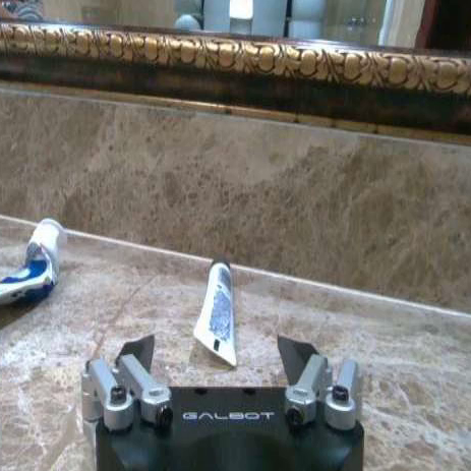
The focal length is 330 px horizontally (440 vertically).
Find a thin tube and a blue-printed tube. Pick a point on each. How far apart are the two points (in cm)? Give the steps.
Thin tube: at (215, 312), depth ≈ 26.0 cm
Blue-printed tube: at (5, 287), depth ≈ 25.6 cm
Offset across the image ≈ 16.4 cm
Depth offset = 26.0 - 25.6 = 0.4 cm
Straight-line distance = sqrt(offset across the image^2 + depth offset^2) = sqrt(16.4^2 + 0.4^2) = 16.4 cm
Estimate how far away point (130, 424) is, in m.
0.118
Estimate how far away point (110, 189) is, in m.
0.395
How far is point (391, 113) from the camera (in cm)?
31.2
